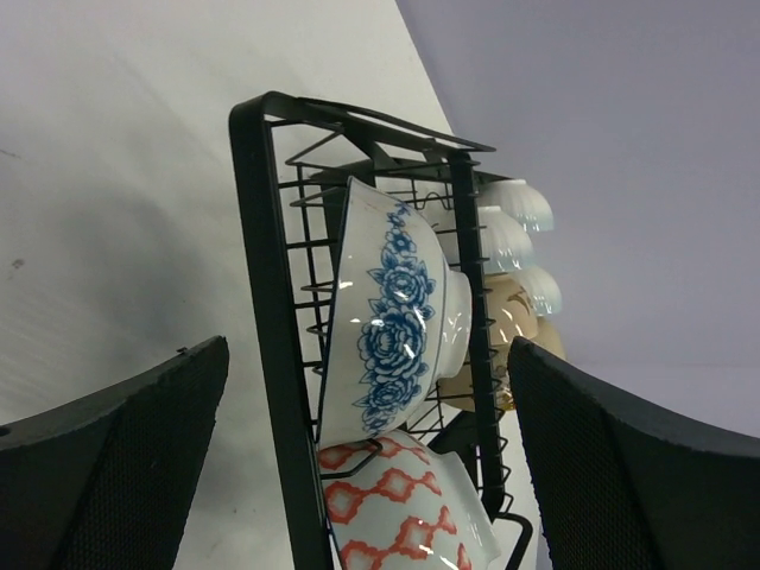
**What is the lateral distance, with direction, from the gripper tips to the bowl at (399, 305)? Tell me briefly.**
Should be 12 millimeters right.

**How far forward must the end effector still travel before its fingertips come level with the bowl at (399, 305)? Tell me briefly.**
About 22 millimeters, forward only.

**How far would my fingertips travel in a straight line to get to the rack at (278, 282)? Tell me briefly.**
Close to 48 millimeters.

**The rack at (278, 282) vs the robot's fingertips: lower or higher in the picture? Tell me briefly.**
The rack at (278, 282) is higher in the picture.

